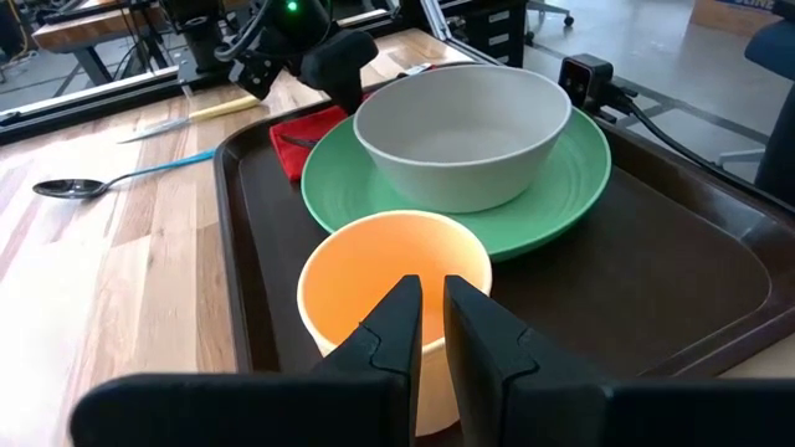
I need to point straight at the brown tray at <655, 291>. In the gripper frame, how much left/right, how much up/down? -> right by 15.4 centimeters; down by 7.2 centimeters
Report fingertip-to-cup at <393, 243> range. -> approximately 10.9 centimeters
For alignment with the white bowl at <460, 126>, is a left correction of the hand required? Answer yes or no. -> no
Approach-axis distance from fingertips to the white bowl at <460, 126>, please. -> approximately 32.2 centimeters
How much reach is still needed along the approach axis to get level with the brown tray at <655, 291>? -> approximately 13.2 centimeters
